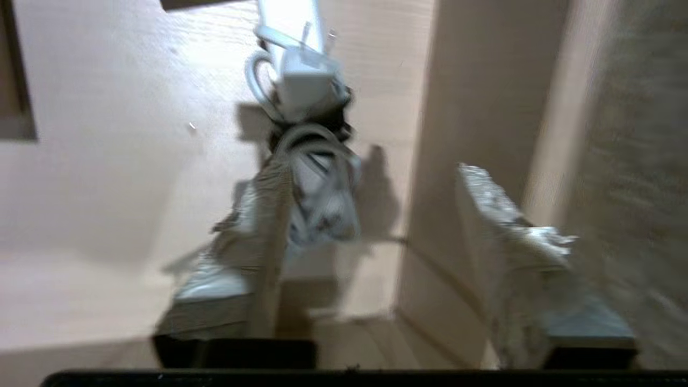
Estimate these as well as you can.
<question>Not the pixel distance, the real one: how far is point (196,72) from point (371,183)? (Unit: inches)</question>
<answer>5.2 inches</answer>
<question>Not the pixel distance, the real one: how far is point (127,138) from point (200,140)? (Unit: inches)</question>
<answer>1.6 inches</answer>
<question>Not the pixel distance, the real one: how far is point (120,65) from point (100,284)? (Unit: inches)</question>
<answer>5.4 inches</answer>
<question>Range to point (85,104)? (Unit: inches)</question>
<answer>7.5 inches</answer>
